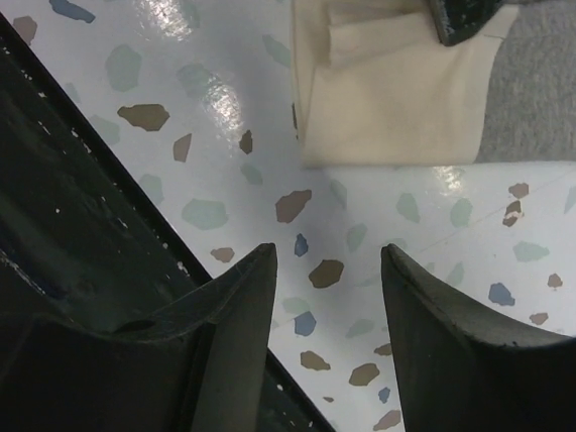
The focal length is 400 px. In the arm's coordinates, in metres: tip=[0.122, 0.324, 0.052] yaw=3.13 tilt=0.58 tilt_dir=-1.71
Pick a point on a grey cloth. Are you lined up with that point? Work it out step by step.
Grey cloth: pixel (566, 101)
Going straight down, the gripper lands at: (320, 215)
Error right in the image ≈ 0.103 m
Error up in the image ≈ 0.054 m
Image right, in the arm's axes = (cos(yaw), sin(yaw)) = (cos(3.13), sin(3.13)) = (-1.000, 0.012)
Image up, in the arm's axes = (-sin(yaw), cos(yaw)) = (-0.012, -1.000)
Move = error right * image right + error up * image up = 0.103 * (-1.000, 0.012) + 0.054 * (-0.012, -1.000) = (-0.104, -0.053) m
Goal = tip + move = (0.122, 0.324) + (-0.104, -0.053) = (0.018, 0.271) m
Length of the move = sqrt((-0.104)^2 + (-0.053)^2) = 0.117 m
Lined up (within 0.02 m)? 0.117 >= 0.02, so no
